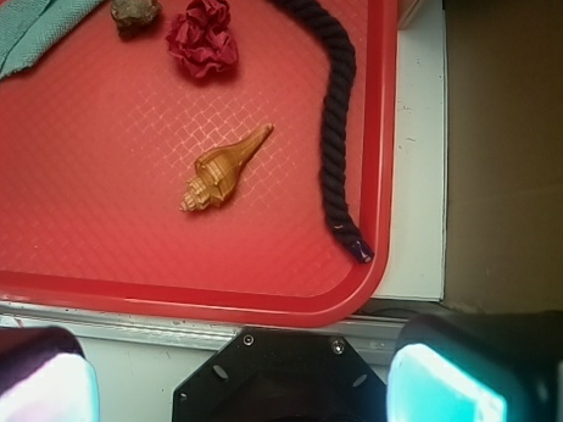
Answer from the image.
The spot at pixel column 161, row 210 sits 29.7cm from the camera.
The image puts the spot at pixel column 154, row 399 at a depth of 28.8cm.
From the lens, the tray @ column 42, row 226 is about 28.5cm away.
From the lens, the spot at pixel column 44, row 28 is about 28.9cm away.
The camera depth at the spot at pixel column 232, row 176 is 28.6cm.
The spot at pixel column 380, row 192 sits 30.3cm from the camera.
